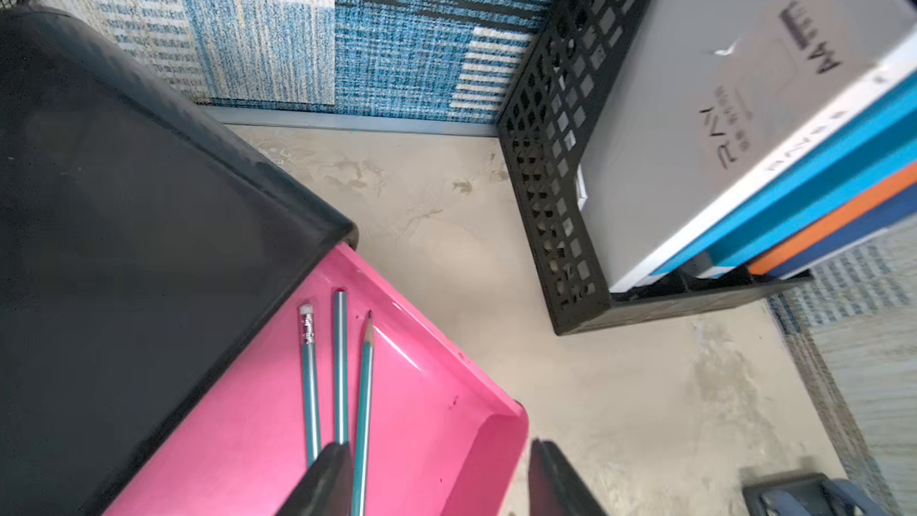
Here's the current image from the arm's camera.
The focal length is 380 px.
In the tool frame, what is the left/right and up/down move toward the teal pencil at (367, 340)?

left: 43 millimetres and down: 51 millimetres

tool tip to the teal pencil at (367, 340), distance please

about 123 millimetres

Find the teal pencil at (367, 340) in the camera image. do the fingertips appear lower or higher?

lower

